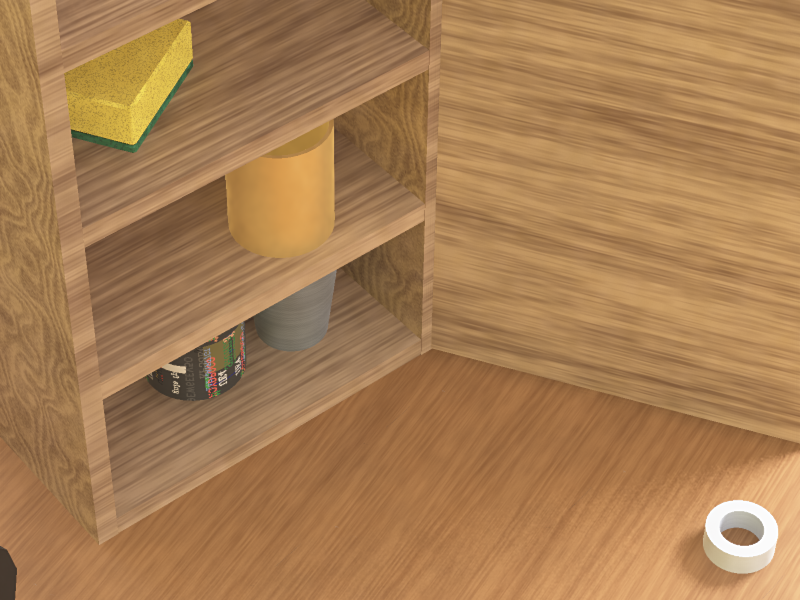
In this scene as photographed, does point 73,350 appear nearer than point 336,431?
Yes

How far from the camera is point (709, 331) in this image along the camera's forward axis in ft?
5.46

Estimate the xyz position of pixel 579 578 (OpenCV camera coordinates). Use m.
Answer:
(0.126, 0.195, 1.624)

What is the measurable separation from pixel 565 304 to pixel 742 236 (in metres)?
0.16

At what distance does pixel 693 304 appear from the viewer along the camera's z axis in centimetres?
165.0

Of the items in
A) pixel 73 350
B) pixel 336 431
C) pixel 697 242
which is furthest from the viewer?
pixel 336 431

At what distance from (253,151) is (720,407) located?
0.43 m

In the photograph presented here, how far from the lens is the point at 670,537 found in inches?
65.00

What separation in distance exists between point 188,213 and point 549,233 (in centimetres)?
25.8

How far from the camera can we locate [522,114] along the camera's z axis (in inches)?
62.21

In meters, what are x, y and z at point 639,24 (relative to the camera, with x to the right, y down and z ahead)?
(0.155, -0.178, 1.494)

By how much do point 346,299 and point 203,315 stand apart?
0.757ft

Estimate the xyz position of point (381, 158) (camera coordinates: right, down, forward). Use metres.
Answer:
(-0.013, -0.103, 1.681)

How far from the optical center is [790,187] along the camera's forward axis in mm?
1545

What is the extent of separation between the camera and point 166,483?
1659mm

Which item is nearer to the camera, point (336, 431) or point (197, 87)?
point (197, 87)

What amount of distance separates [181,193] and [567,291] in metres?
0.34

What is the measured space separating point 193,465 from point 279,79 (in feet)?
1.00

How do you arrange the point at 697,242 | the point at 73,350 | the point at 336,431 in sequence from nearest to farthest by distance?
1. the point at 73,350
2. the point at 697,242
3. the point at 336,431

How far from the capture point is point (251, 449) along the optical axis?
5.567ft

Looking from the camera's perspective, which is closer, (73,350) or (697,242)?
(73,350)

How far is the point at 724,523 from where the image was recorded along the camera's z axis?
164.9 cm

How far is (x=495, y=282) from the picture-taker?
1701 millimetres
